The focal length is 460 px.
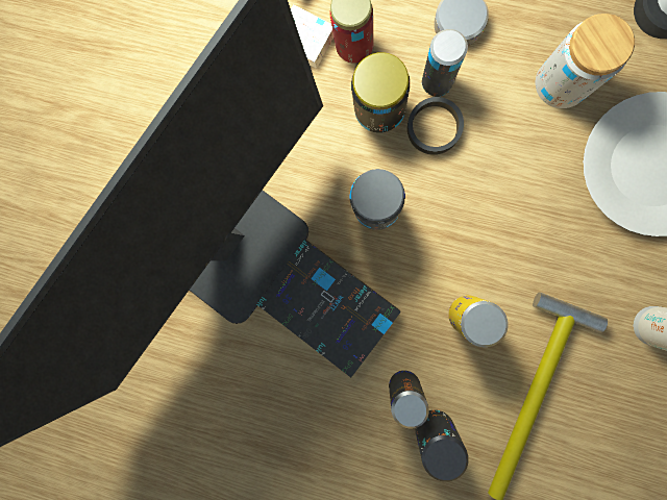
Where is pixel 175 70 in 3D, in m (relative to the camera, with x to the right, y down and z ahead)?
(-0.286, -0.326, 0.836)

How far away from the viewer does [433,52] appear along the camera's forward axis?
66.3cm

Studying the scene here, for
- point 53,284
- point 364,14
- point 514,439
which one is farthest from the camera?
point 514,439

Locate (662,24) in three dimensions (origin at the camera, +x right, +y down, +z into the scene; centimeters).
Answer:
(51.9, -35.6, 72.8)

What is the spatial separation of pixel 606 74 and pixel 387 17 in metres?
0.366

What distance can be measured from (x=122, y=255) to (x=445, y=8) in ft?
2.102

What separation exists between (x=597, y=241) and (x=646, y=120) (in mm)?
211

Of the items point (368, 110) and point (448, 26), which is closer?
point (368, 110)

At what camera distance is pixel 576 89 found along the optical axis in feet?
2.246

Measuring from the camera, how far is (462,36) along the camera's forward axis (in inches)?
25.89

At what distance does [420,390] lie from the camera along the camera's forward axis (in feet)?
2.244

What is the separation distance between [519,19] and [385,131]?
29.5cm

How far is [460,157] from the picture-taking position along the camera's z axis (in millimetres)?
786

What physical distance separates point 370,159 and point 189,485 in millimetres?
656

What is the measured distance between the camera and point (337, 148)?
31.71 inches

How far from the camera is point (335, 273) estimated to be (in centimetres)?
76.9

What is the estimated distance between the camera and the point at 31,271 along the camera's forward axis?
852 mm

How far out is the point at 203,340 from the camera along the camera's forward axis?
0.819 meters

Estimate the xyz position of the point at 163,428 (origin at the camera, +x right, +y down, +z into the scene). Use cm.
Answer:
(-30.3, 31.8, 82.2)

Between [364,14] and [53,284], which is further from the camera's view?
[364,14]

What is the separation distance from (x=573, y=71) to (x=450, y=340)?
44.7 cm

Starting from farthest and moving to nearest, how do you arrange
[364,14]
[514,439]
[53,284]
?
[514,439] > [364,14] > [53,284]
